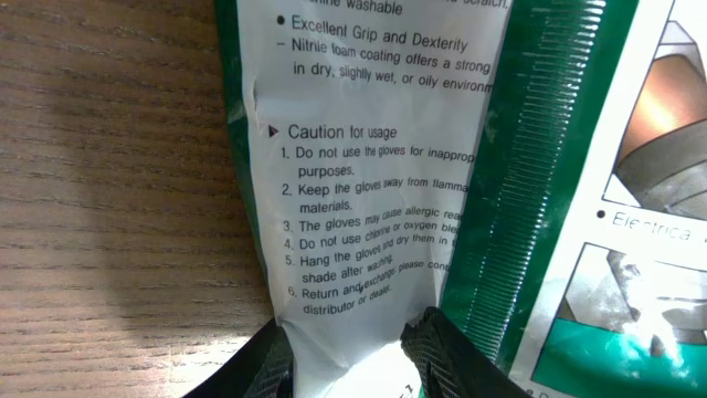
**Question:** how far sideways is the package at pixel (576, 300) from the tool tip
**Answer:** Right: 6.0 cm.

